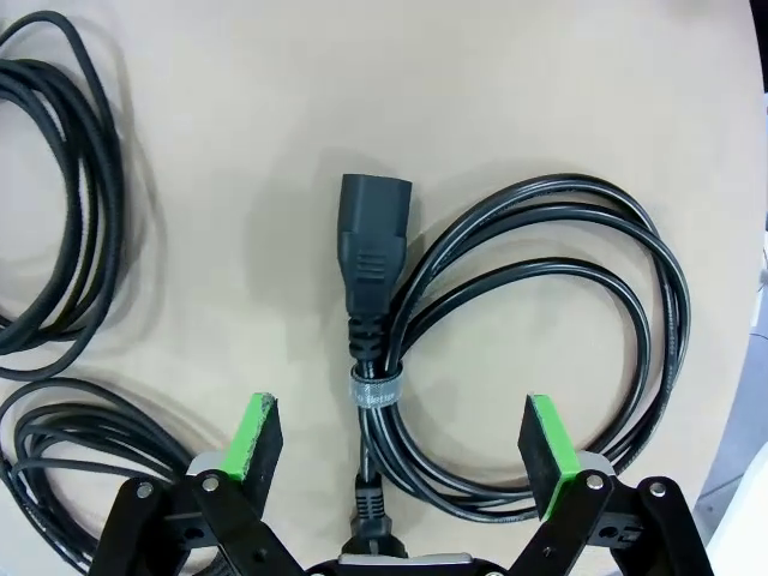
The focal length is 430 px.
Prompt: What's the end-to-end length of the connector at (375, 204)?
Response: ~6.1 centimeters.

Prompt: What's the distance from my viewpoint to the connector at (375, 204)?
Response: ~13.2 centimeters.

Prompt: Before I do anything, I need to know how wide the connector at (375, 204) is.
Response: ~1.9 centimeters.

